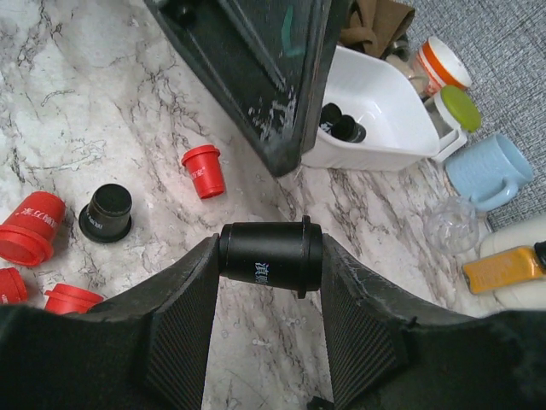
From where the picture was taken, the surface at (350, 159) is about 39.3 cm away.
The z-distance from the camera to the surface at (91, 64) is 31.6 cm.
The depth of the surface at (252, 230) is 14.4 cm.
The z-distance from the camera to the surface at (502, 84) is 59.3 cm.
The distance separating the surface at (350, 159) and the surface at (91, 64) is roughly 28.6 cm.
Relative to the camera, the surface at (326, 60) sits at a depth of 13.3 cm.
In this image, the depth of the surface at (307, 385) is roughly 28.4 cm.
